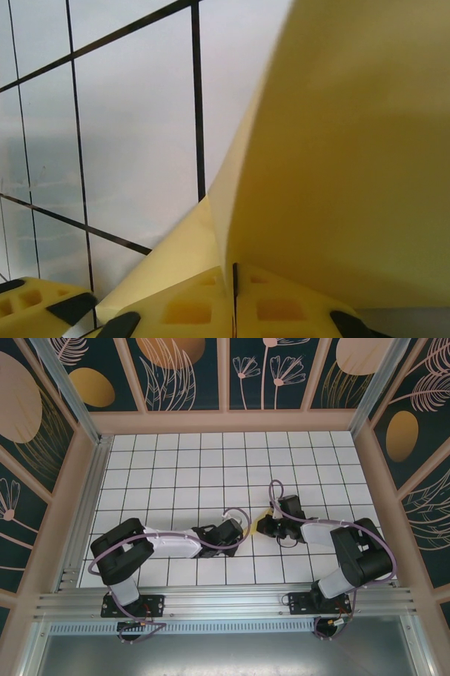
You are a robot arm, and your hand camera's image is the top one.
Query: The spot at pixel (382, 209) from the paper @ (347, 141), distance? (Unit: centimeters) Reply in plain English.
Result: I'd say 1.8 cm.
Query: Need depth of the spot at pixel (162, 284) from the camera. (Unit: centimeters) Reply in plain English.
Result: That's 11.2 cm.
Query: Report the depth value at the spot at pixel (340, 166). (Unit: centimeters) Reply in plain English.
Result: I'd say 7.1 cm.
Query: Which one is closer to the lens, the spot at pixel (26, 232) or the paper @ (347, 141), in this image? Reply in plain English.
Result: Going with the paper @ (347, 141).
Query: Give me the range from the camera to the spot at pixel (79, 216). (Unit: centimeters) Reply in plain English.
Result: That's 18.1 cm.
